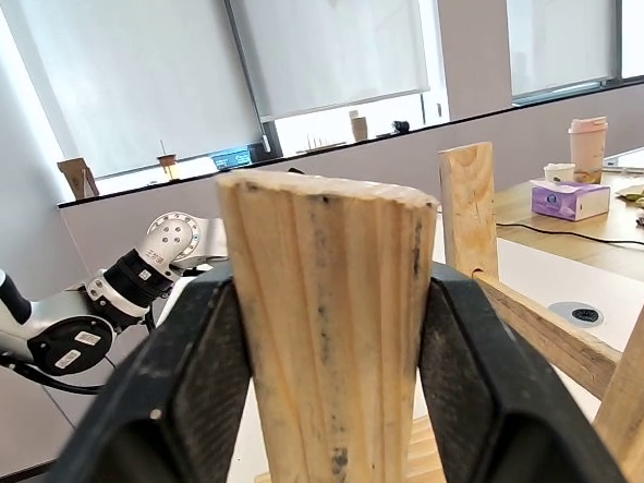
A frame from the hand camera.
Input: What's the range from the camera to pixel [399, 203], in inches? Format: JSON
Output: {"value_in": 2.5}
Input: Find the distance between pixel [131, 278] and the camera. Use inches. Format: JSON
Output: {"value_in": 14.4}
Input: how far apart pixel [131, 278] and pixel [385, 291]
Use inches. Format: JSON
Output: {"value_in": 14.6}
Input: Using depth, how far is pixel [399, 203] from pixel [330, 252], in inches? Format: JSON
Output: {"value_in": 0.6}
